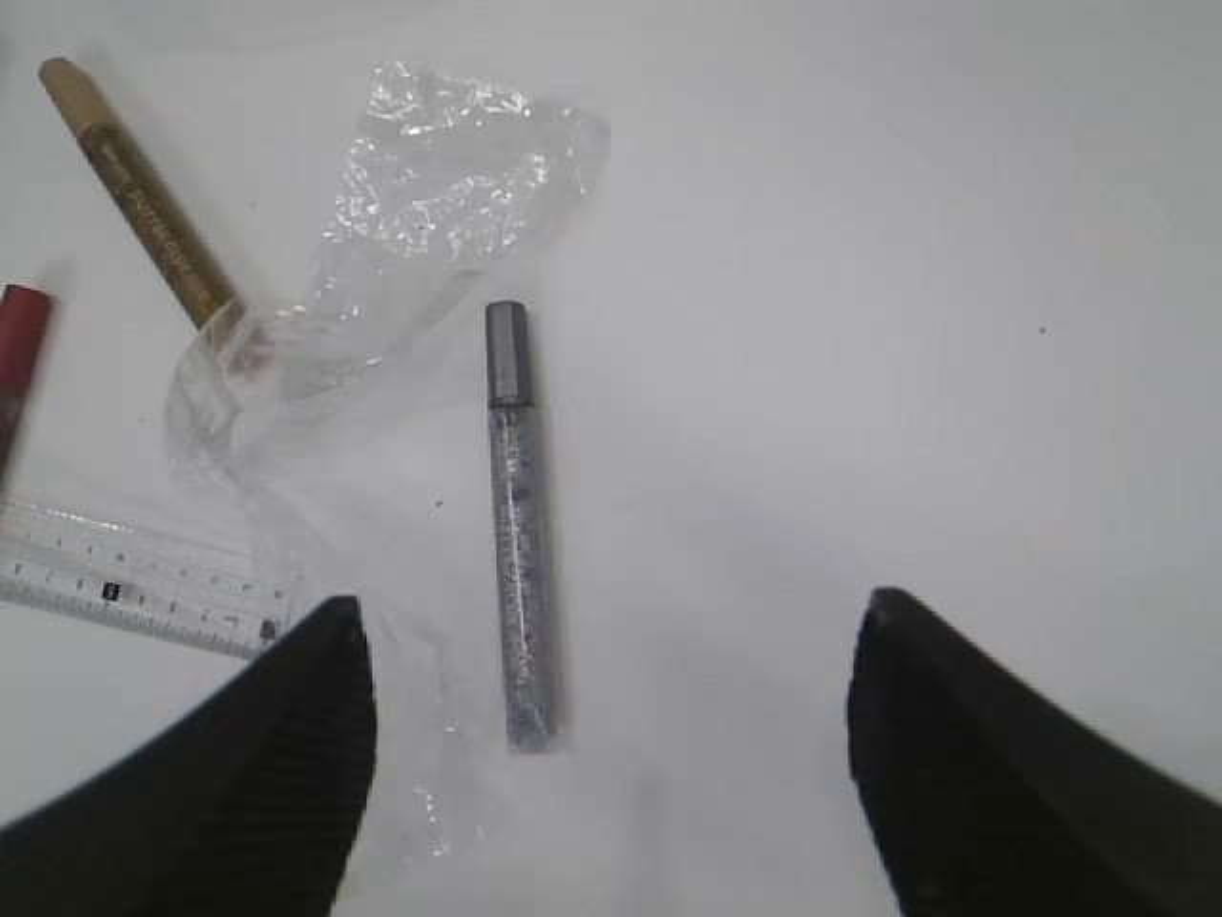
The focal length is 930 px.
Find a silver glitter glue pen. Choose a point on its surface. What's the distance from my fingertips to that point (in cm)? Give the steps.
Where the fingertips would meet: at (606, 618), depth ≈ 12.1 cm
Silver glitter glue pen: at (520, 526), depth ≈ 26.7 cm
Ahead = object depth − fingertip depth = 26.7 − 12.1 = 14.6 cm
Right of the fingertips ≈ -2.6 cm
Down from the fingertips ≈ 0.4 cm
Straight-line distance = √(ahead² + right² + down²) = √(14.6² + (-2.6)² + 0.4²) = 14.8 cm
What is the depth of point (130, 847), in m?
0.069
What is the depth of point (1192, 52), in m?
0.274
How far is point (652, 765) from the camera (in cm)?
26.3
